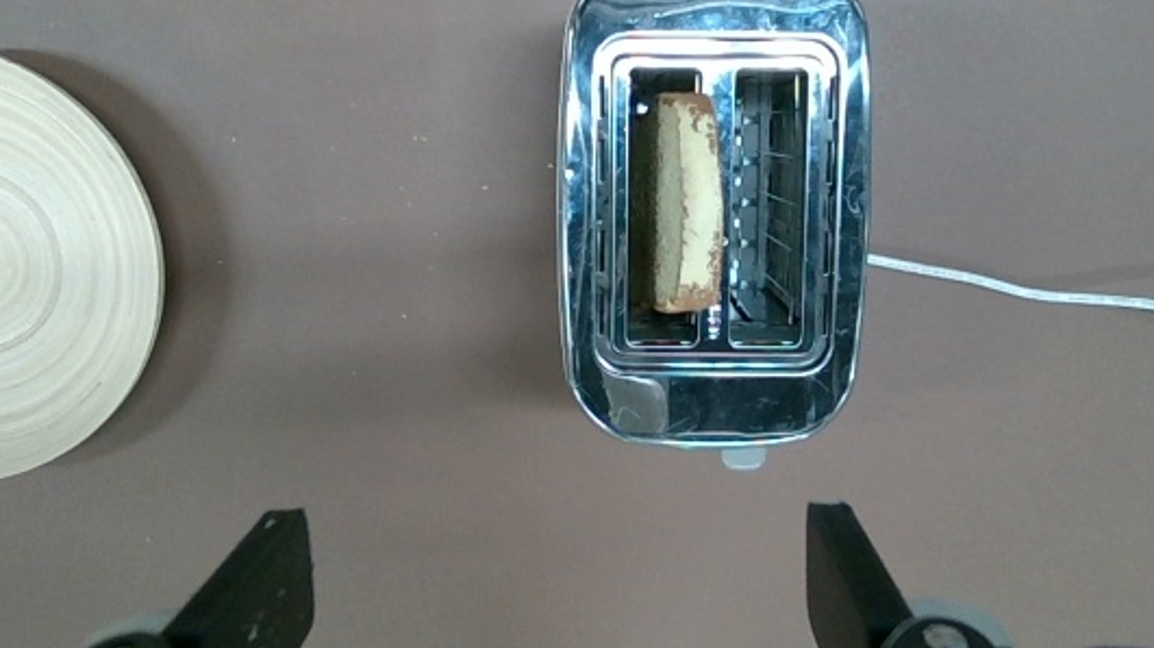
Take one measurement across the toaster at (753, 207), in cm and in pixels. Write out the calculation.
Actual size: about 15.4 cm
Edge pixels: (559, 207), (868, 207)
Apparent size = 868 - 559 = 309 px
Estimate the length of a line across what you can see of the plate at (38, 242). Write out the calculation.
Actual size: about 27.1 cm
Edge pixels: (40, 77), (40, 464)
Apparent size = 464 - 77 = 387 px
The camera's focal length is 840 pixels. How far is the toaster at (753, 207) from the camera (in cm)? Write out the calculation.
Depth = focal length * actual size / apparent size = 840 * 15.4 / 309 = 41.9 cm
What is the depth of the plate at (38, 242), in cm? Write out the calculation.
Depth = focal length * actual size / apparent size = 840 * 27.1 / 387 = 58.8 cm
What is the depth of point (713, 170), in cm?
37.7
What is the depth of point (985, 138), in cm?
58.8
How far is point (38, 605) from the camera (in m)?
0.62
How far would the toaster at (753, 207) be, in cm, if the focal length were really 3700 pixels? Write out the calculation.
Depth = focal length * actual size / apparent size = 3700 * 15.4 / 309 = 184.4 cm
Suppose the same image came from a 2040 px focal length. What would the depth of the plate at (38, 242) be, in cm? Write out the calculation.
Depth = focal length * actual size / apparent size = 2040 * 27.1 / 387 = 142.9 cm
